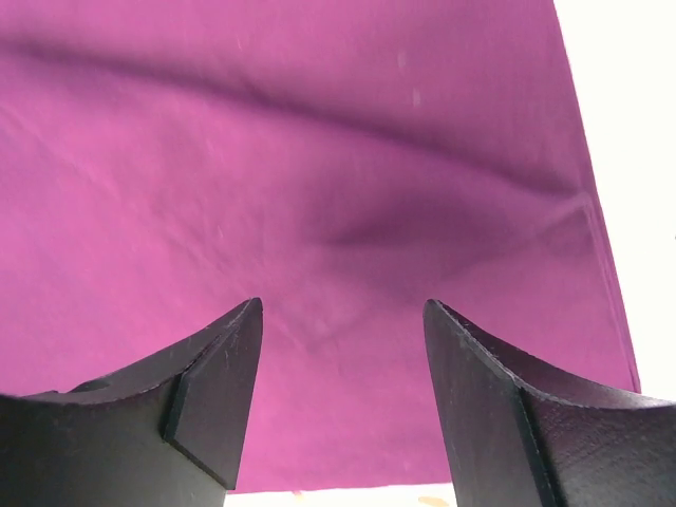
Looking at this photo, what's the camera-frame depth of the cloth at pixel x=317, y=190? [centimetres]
17.3 cm.
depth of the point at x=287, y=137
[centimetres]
Somewhere near 16.6 cm.
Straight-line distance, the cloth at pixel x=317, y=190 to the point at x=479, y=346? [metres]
Around 0.100 m.
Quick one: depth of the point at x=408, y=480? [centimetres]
Looks like 23.6 cm.
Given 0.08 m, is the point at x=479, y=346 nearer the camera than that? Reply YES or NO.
NO.
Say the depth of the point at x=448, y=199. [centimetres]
The point at x=448, y=199 sits about 16.0 cm away.
